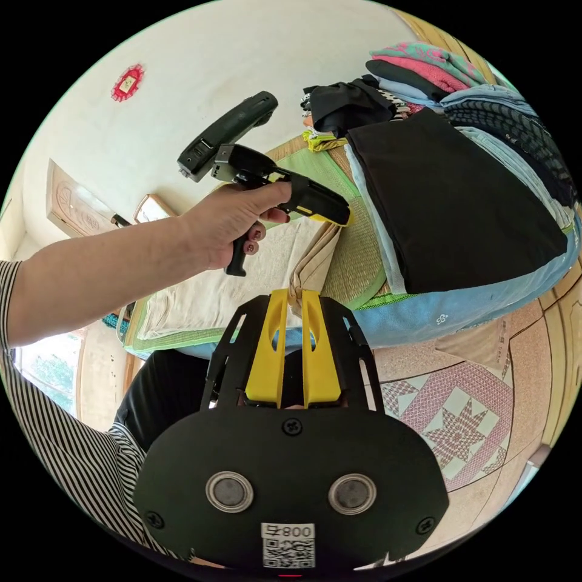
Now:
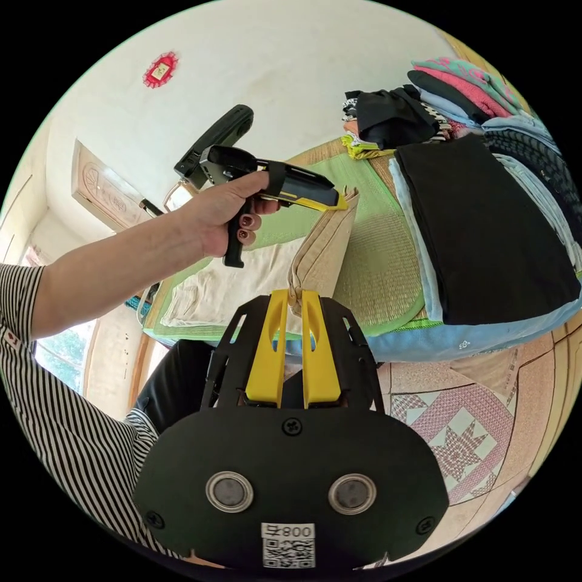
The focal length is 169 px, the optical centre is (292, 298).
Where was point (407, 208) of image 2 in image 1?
[362, 188]
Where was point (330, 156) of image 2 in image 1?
[292, 152]
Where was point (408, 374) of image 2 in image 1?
[393, 361]
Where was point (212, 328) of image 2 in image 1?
[182, 335]
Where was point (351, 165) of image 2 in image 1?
[311, 158]
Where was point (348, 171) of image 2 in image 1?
[307, 164]
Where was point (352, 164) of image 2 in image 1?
[312, 157]
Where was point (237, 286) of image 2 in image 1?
[202, 290]
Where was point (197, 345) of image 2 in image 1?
[171, 354]
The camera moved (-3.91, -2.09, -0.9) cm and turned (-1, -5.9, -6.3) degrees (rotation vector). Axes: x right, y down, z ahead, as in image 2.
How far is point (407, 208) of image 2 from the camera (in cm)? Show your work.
Match in image 1: (362, 188)
Lens distortion: too large to triangulate
Estimated depth ≈ 24.9 cm
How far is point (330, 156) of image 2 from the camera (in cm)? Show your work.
Match in image 1: (292, 152)
Lens distortion: too large to triangulate
Estimated depth ≈ 56.7 cm
